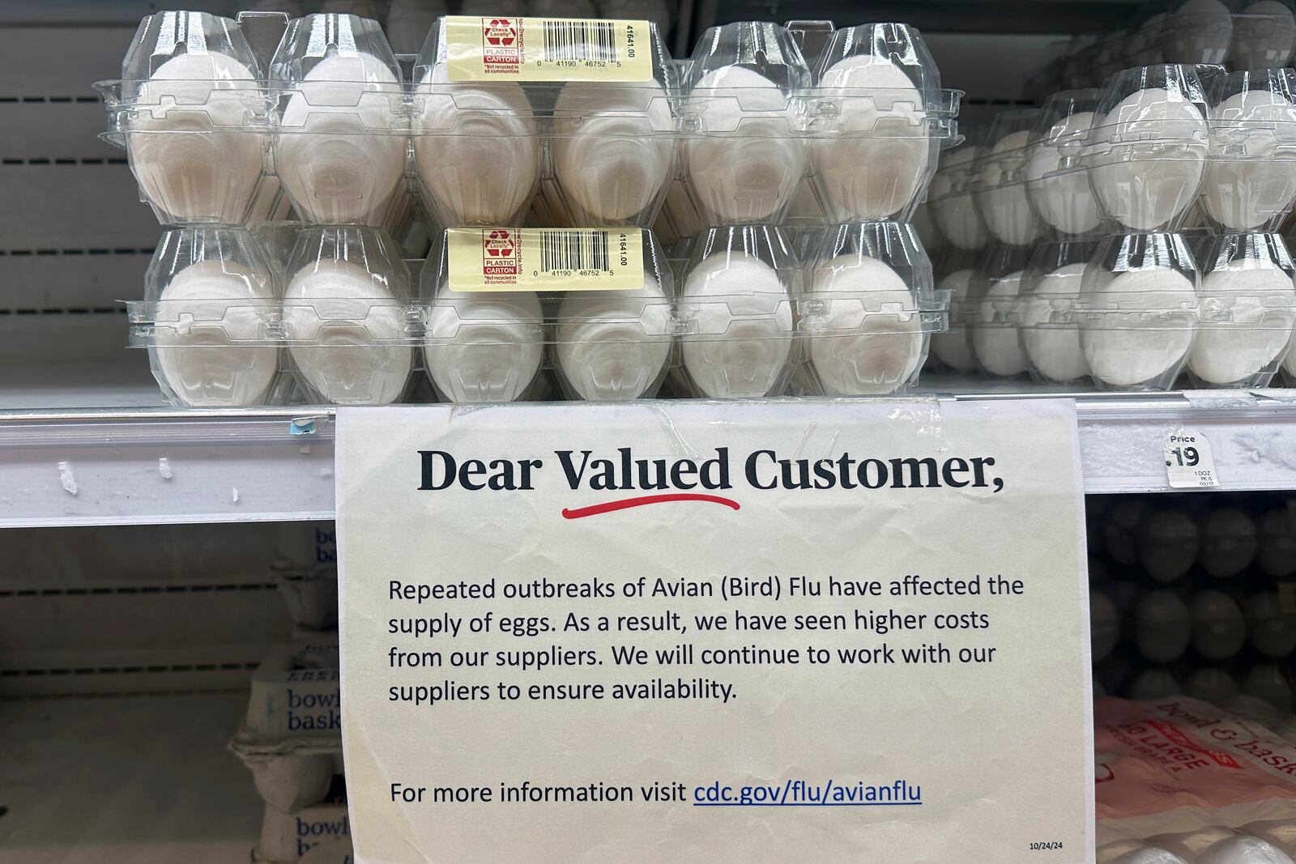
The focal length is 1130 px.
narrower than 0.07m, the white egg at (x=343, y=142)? Yep.
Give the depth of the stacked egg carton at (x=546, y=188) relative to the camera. 0.430m, roughly.
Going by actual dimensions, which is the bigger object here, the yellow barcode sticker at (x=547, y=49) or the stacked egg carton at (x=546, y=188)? The stacked egg carton is larger.
